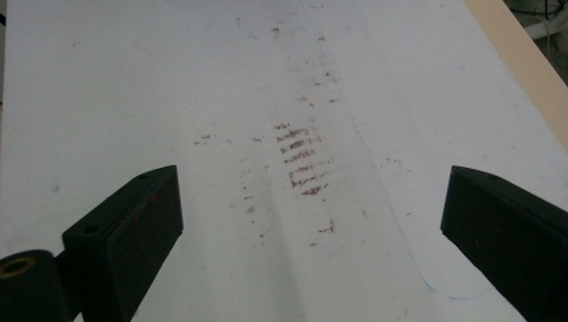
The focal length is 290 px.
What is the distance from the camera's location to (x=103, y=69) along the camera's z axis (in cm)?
27.6

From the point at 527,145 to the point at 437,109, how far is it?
96 millimetres

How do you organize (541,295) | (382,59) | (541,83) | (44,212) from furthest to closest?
(541,83) > (382,59) > (44,212) > (541,295)

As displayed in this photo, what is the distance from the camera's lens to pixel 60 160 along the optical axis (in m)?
0.240

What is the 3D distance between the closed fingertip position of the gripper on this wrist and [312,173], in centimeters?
14.5

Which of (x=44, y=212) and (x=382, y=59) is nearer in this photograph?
(x=44, y=212)

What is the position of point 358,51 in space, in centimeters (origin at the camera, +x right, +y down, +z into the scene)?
(8.1, -11.8, 31.4)

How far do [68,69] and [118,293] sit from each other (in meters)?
0.293

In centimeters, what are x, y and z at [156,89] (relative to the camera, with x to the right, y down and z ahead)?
(-12.0, -6.7, 27.3)

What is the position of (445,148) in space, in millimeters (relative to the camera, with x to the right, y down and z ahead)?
(156, -12, 280)

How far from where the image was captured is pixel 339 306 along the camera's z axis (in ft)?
0.719

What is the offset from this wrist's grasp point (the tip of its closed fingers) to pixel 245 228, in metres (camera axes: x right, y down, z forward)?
(-0.039, 0.048, 0.121)

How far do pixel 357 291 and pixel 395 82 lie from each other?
20.8cm

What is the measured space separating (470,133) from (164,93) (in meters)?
0.302

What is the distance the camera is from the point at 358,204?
250mm

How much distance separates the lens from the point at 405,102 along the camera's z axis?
295 mm

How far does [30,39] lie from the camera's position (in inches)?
11.06

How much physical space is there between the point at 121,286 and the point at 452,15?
16.80 inches

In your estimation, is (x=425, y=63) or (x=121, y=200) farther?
(x=425, y=63)

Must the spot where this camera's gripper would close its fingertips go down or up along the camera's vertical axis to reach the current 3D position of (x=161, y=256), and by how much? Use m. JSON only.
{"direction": "down", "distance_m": 0.020}

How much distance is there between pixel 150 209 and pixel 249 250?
0.164m

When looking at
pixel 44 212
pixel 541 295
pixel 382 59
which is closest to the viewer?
pixel 541 295

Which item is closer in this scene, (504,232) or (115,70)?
(504,232)

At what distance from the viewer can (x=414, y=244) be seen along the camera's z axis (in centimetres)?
24.2

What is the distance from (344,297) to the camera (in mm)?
222

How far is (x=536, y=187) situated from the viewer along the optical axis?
0.275 metres

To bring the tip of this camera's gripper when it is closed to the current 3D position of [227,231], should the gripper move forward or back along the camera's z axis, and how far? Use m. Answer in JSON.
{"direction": "forward", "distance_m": 0.119}
